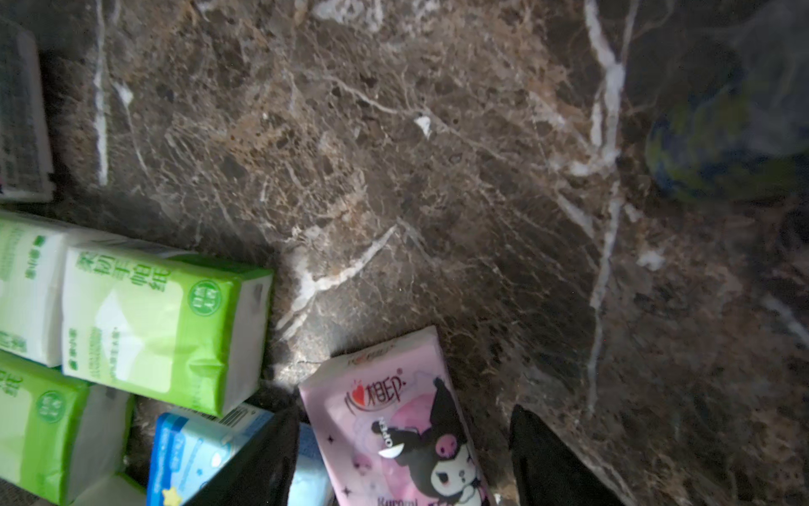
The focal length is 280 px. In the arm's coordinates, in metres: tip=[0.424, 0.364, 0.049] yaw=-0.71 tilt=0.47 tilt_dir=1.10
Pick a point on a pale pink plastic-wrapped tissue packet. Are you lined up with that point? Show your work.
Pale pink plastic-wrapped tissue packet: pixel (383, 410)
Where the gripper would land: (402, 419)
Offset right in the image ≈ -0.006 m
Offset up in the image ≈ 0.003 m
Image right, in the arm's axes = (cos(yaw), sin(yaw)) = (cos(-0.71), sin(-0.71)) = (0.758, -0.652)
Image up, in the arm's axes = (-sin(yaw), cos(yaw)) = (0.652, 0.758)
Move = offset right · image right + offset up · image up = -0.006 · (0.758, -0.652) + 0.003 · (0.652, 0.758) = (-0.003, 0.006) m
Goal = tip + move = (0.424, 0.364) + (-0.003, 0.006) = (0.421, 0.370) m
Length of the move = √((-0.003)² + 0.006²) = 0.007 m
Lined up (within 0.02 m)? 0.007 < 0.02, so yes
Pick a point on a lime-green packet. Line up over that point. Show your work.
Lime-green packet: pixel (164, 327)
Where the gripper would land: (402, 419)
Offset right in the image ≈ -0.090 m
Offset up in the image ≈ 0.026 m
Image right, in the arm's axes = (cos(yaw), sin(yaw)) = (cos(-0.71), sin(-0.71)) = (0.758, -0.652)
Image up, in the arm's axes = (-sin(yaw), cos(yaw)) = (0.652, 0.758)
Move = offset right · image right + offset up · image up = -0.090 · (0.758, -0.652) + 0.026 · (0.652, 0.758) = (-0.051, 0.078) m
Goal = tip + move = (0.424, 0.364) + (-0.051, 0.078) = (0.373, 0.442) m
Length of the move = √((-0.051)² + 0.078²) = 0.093 m
Already lined up (within 0.02 m)? 0.093 ≥ 0.02, so no
